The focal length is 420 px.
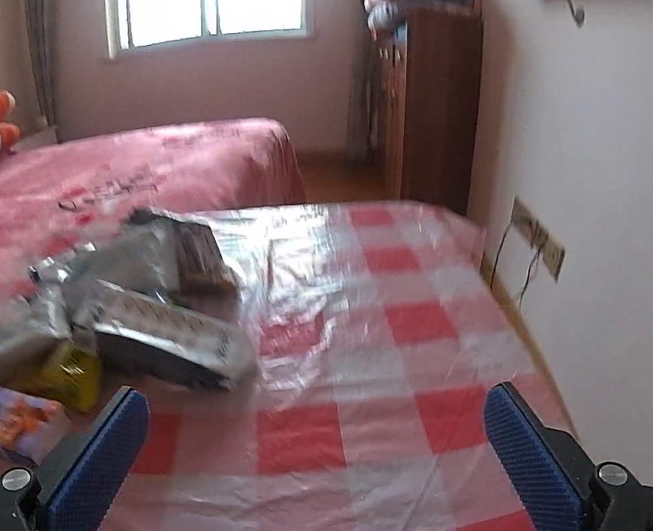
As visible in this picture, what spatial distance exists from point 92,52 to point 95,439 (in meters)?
3.19

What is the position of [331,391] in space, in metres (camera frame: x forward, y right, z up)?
(0.298, 0.004, -0.093)

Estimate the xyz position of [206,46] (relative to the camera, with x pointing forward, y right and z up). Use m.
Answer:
(2.384, -0.783, 1.452)

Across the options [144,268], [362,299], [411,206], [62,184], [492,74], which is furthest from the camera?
[492,74]

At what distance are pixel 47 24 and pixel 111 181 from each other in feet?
7.59

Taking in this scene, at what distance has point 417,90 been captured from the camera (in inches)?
59.20

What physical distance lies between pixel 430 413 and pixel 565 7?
41.44 inches

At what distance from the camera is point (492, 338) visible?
342mm

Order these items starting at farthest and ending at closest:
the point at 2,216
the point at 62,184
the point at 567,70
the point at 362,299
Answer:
the point at 62,184 > the point at 2,216 > the point at 567,70 > the point at 362,299

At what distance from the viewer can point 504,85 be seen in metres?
1.25

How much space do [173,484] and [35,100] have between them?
10.775 feet

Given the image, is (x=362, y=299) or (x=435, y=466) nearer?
(x=435, y=466)

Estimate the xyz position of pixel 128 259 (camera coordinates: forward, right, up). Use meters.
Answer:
(0.348, -0.181, 0.006)

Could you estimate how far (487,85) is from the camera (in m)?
1.40

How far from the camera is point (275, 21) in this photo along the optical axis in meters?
2.40

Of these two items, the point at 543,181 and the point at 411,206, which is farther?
the point at 543,181

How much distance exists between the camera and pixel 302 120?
8.637 ft

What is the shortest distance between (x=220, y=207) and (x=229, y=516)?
789mm

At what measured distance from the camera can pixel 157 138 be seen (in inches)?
61.78

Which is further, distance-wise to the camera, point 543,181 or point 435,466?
point 543,181

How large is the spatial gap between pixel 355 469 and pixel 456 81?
158.4cm

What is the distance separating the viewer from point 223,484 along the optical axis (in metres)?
0.23

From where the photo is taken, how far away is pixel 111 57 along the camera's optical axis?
2368 millimetres
